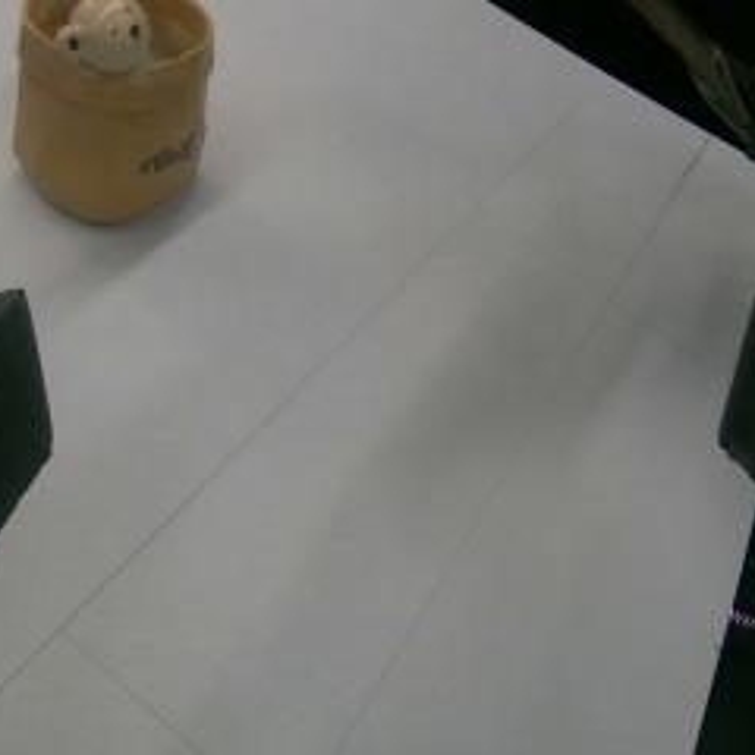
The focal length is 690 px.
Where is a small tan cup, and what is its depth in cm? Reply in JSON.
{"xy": [108, 133], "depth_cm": 27.3}
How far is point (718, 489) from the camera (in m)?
0.324
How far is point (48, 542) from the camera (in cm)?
22.9
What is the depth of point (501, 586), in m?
0.265
